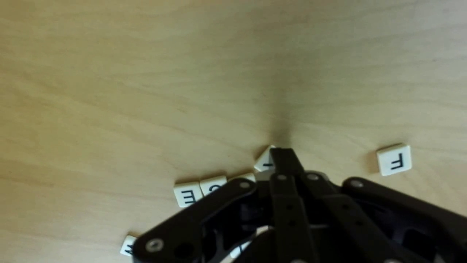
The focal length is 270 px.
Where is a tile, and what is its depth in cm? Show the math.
Pixel: (394, 157)
Opposite edges: (378, 163), (410, 155)
Apparent span = √((410 - 378)² + (163 - 155)²) = 33 px
True span ≈ 2.0 cm
Depth = focal length · true span / apparent span = 270 · 2.0 / 33 = 16.4 cm
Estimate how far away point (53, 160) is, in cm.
17.9
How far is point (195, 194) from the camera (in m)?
0.185
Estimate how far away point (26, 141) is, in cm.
17.3
